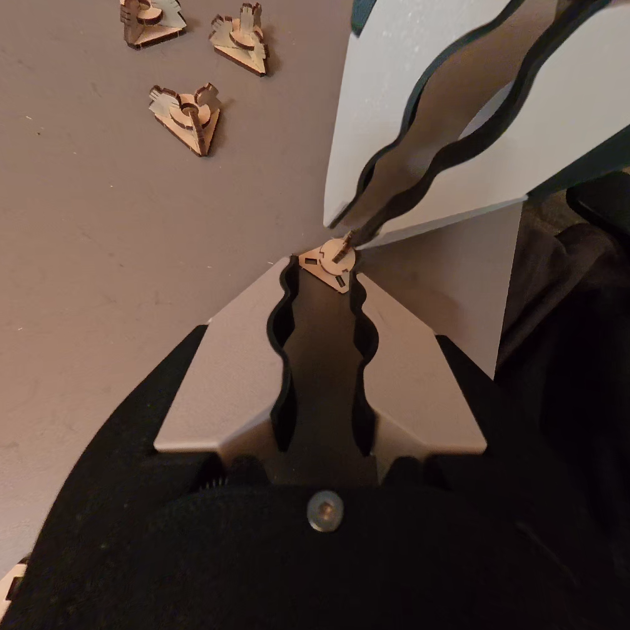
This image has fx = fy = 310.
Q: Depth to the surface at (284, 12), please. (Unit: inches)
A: About 7.0 in.
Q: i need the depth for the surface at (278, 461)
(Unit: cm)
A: About 13.4 cm.
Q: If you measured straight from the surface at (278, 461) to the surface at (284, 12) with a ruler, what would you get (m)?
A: About 0.247 m.
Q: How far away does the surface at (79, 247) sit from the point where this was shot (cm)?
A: About 13.0 cm.
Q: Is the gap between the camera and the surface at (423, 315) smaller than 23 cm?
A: Yes.
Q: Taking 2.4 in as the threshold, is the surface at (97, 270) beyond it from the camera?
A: Yes.
